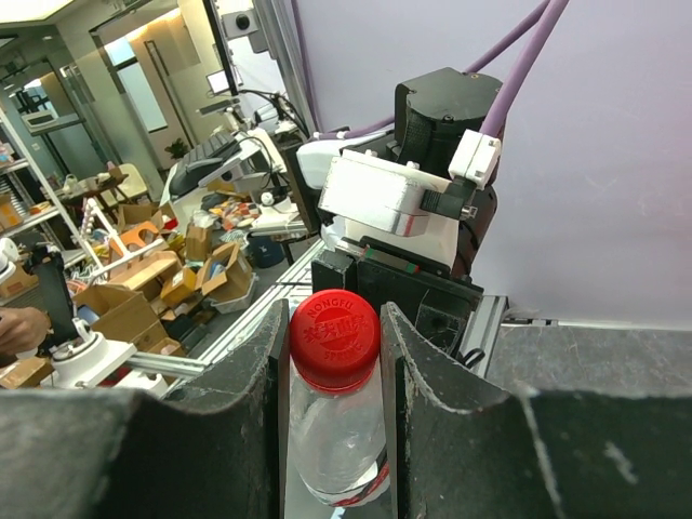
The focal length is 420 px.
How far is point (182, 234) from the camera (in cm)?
356.1
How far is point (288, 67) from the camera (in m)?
0.717
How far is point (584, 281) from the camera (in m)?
0.704
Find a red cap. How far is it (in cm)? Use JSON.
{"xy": [335, 324], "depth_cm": 13.7}
